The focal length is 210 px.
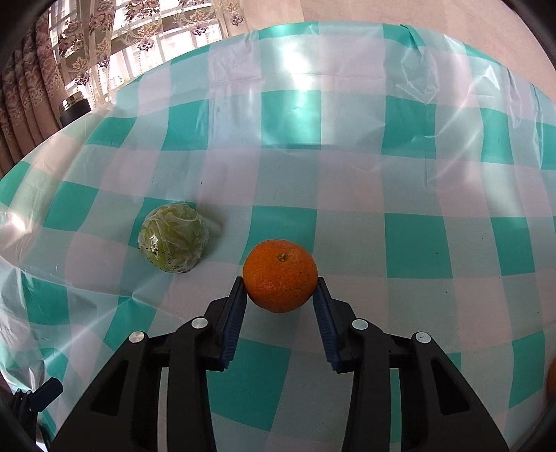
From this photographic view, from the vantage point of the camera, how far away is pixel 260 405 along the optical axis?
93mm

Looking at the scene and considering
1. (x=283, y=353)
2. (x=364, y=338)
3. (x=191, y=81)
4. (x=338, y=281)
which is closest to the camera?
(x=364, y=338)

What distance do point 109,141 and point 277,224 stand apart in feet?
0.739

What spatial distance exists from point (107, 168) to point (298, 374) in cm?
25.7

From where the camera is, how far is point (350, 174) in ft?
0.585

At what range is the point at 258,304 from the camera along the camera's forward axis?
10.9 centimetres

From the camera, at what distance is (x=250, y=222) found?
185 mm

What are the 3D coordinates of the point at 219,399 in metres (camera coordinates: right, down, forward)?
(-0.037, 0.104, 0.098)

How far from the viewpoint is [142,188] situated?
18.2 cm

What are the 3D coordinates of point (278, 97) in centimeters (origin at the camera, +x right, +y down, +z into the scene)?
(-0.1, -11.9, 16.6)

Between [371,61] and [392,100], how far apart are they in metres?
0.039

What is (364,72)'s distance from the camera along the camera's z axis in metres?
0.132

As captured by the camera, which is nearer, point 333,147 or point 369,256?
point 369,256

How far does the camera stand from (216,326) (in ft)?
0.247

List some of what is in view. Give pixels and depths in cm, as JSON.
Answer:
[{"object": "round orange", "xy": [280, 275], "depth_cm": 10.2}, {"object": "checked desk", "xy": [410, 181], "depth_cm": 16.2}]

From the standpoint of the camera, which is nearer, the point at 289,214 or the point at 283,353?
the point at 283,353

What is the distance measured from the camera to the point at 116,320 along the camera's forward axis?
0.475ft

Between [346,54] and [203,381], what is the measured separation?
0.223 metres
